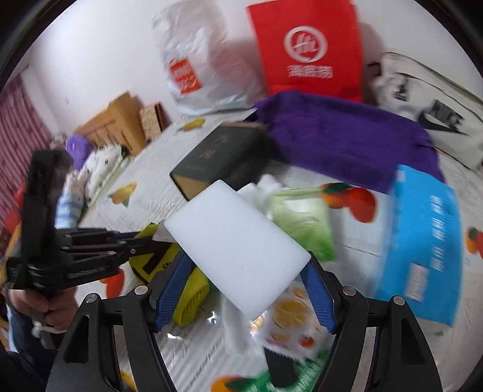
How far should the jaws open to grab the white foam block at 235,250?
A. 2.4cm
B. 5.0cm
B.
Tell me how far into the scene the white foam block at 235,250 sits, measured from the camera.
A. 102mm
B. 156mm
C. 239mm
A.
